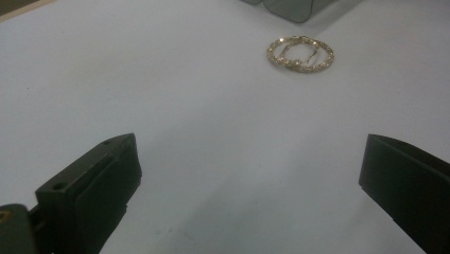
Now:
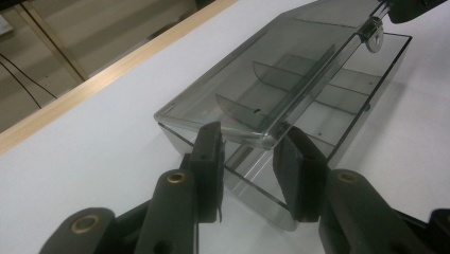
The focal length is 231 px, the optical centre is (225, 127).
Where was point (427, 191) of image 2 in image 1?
[404, 12]
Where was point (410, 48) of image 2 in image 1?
out of view
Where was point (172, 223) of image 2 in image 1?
on the gripper
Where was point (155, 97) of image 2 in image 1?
out of view
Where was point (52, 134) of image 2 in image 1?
out of view
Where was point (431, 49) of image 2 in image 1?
out of view
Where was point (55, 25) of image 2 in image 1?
out of view
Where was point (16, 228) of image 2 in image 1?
[101, 27]
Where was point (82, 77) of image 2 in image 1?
out of view
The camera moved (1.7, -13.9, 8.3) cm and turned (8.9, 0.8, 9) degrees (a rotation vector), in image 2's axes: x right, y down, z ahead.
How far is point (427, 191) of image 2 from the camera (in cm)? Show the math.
Same point in image 1: (404, 12)
Lens distortion: small
With the camera's turn undone = (404, 12) rotated by (-8.9, -0.8, -9) degrees = (371, 31)
Disparity in y = 31 − 191 = -160 px
Pixels from centre = 31 − 127 = -96 px
Depth = (focal length × move down − pixels from centre × move ahead) ÷ disparity = (231 × (-13.9) − (-96) × 8.3) ÷ (-160) = (-3210.9 − (-796.8)) ÷ (-160) = -2414.1 ÷ (-160) = 15.1 cm
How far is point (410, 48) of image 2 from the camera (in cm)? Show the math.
Same point in image 1: out of view, so can't triangulate
Depth ≈ 24.3 cm
